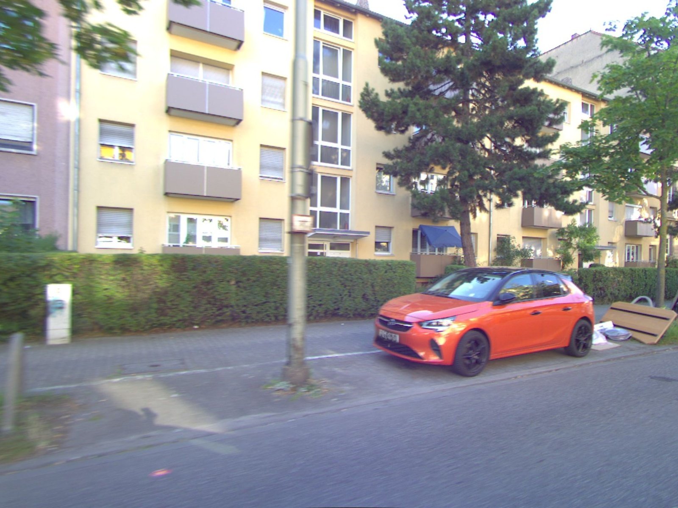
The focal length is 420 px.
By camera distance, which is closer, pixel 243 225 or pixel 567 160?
pixel 567 160

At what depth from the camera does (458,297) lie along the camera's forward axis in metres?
6.03

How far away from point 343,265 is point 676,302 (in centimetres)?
920

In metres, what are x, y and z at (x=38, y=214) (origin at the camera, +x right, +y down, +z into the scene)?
(-9.29, -1.18, 13.31)

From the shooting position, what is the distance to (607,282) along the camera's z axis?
15254 mm

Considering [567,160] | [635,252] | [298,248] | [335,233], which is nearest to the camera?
[298,248]

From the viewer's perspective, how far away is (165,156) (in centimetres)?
1413

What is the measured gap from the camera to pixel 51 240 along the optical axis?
38.4 feet

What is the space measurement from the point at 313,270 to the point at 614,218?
27.5 m

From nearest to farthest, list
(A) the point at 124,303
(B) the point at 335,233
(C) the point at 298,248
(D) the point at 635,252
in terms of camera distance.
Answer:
(C) the point at 298,248, (A) the point at 124,303, (B) the point at 335,233, (D) the point at 635,252

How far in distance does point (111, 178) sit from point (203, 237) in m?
3.59

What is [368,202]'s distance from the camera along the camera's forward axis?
1875 cm

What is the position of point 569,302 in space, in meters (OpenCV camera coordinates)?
(3.80, 0.77, 6.73)

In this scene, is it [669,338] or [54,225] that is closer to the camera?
[669,338]

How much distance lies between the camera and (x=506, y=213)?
2308cm

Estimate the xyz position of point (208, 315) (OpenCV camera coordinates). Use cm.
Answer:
(-281, 127, 912)

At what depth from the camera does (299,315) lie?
16.7ft

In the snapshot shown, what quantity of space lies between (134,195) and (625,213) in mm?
31223

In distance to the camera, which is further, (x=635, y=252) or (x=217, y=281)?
(x=635, y=252)

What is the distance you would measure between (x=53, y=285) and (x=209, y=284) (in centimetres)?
249

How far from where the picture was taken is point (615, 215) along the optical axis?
92.6 ft

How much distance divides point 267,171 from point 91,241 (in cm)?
657

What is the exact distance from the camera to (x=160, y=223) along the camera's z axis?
14.8 meters
